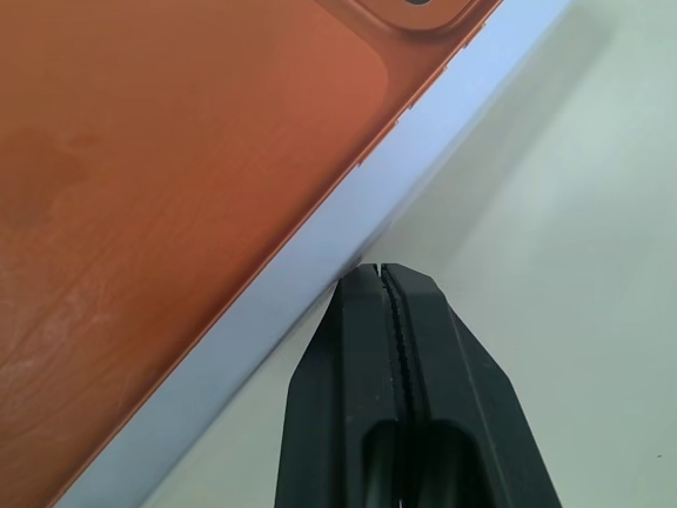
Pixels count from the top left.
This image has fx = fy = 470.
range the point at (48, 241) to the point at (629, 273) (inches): 5.9
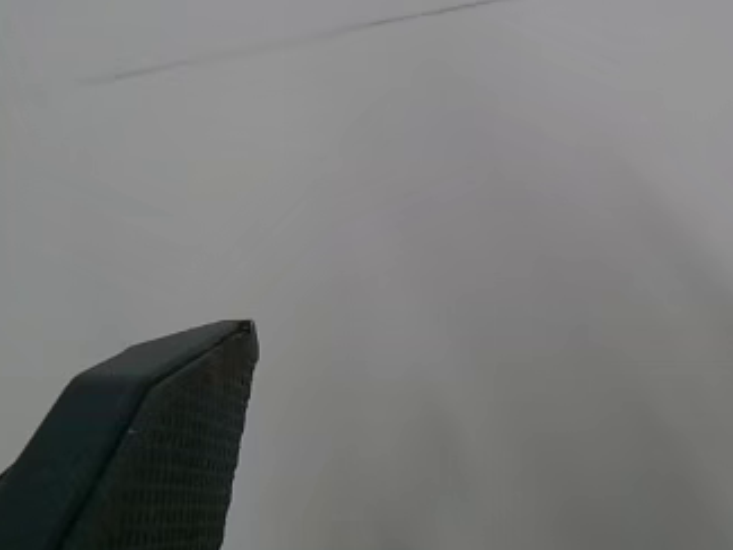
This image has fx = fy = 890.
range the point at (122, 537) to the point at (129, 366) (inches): 0.7
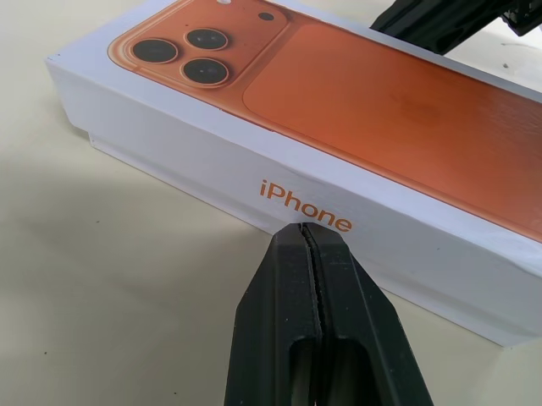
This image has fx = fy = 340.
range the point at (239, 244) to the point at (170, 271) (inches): 1.0
